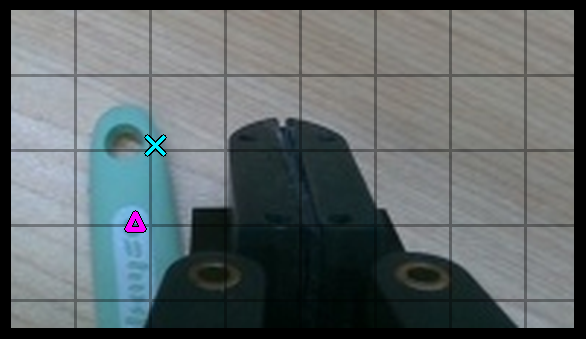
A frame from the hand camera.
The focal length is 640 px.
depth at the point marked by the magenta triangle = 12.2 cm.
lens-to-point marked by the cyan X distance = 13.0 cm.
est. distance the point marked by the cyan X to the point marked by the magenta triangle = 1.7 cm.
